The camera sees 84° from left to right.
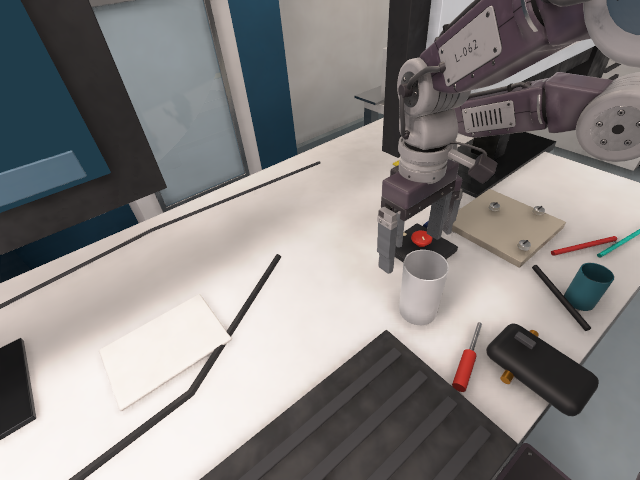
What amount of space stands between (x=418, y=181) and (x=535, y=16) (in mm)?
236

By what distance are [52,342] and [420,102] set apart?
0.800 meters

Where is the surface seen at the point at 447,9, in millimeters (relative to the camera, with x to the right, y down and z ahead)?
(221, -399, 612)

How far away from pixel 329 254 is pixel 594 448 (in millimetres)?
1140

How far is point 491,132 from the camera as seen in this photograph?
1.797 feet

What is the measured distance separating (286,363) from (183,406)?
0.182 meters

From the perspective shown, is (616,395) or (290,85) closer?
(616,395)

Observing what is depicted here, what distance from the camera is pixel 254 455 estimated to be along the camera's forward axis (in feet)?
1.653

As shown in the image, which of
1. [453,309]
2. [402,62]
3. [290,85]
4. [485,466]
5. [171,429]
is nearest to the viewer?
[485,466]

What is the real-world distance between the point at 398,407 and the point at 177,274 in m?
0.562

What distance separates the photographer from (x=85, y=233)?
1923 mm

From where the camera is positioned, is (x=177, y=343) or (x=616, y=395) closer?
(x=177, y=343)

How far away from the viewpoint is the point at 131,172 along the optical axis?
56.6 centimetres

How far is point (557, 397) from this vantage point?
0.531m

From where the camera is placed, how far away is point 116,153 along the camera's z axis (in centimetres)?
53.8

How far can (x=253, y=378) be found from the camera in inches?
24.33

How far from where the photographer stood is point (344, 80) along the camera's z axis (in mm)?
2672

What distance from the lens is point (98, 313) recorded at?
75.2 cm

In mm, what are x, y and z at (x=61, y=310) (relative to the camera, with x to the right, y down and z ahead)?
(-560, 153, 765)

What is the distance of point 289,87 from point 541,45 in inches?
92.71

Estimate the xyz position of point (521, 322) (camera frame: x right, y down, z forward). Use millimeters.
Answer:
(379, 155, 665)

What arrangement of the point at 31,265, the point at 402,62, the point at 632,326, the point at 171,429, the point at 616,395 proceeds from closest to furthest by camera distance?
the point at 171,429 < the point at 402,62 < the point at 616,395 < the point at 632,326 < the point at 31,265
